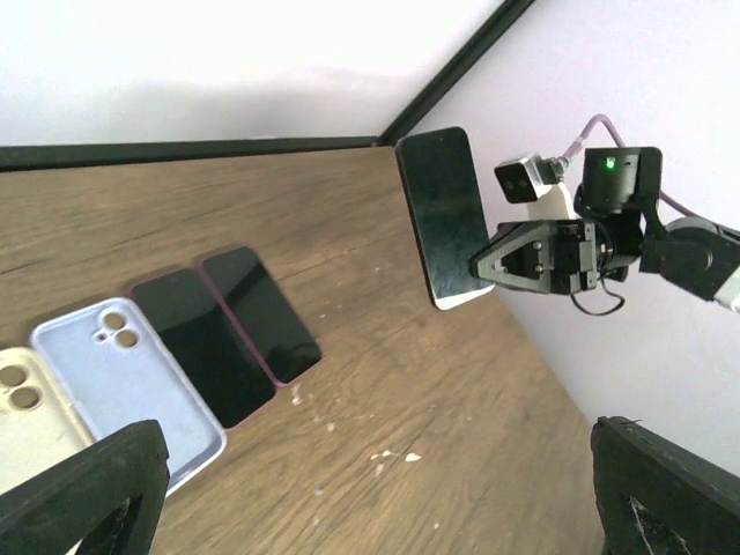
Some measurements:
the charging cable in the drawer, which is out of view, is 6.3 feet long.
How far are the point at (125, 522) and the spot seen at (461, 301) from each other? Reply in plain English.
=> From the point at (125, 522) to the spot seen at (461, 301) it is 33.2 cm.
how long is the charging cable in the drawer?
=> 6.3 feet
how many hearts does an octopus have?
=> three
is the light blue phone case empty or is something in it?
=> it's empty
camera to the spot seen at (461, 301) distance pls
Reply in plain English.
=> Measured from the camera, the spot seen at (461, 301) is 39.0 cm away.
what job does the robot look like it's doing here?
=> it seems to be handling phone-like slabs and phone cases on a wooden table.
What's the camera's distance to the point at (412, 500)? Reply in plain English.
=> Judging by eye, the point at (412, 500) is 45.8 cm from the camera.
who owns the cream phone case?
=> can't tell from the photo
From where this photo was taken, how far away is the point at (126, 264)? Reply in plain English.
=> The camera depth at the point at (126, 264) is 39.5 cm.
